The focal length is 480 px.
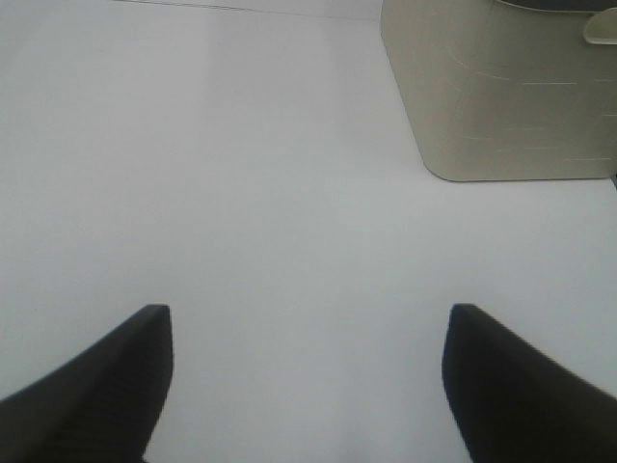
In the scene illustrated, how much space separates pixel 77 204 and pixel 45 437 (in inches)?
16.13

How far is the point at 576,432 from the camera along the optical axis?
68 mm

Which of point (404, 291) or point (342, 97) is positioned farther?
point (342, 97)

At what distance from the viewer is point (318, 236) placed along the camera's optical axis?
16.87 inches

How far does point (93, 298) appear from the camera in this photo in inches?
14.85

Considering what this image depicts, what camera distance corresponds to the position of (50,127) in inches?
19.53

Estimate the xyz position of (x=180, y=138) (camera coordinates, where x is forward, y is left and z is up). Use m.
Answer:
(0.499, 0.132, 0.079)

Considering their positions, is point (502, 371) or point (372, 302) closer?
point (502, 371)

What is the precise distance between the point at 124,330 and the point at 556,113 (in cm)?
40.7

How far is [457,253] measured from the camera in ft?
1.389

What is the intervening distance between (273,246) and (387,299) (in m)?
0.107

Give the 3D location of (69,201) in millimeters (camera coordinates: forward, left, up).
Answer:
(437, 214, 12)

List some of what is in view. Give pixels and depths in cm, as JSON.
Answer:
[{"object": "beige bin", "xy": [501, 96], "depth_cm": 39.1}]

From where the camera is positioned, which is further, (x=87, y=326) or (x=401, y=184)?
(x=401, y=184)

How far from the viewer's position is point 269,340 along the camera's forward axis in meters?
0.365

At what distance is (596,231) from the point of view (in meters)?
0.444

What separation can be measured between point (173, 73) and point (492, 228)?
1.279ft

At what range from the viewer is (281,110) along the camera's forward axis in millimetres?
539
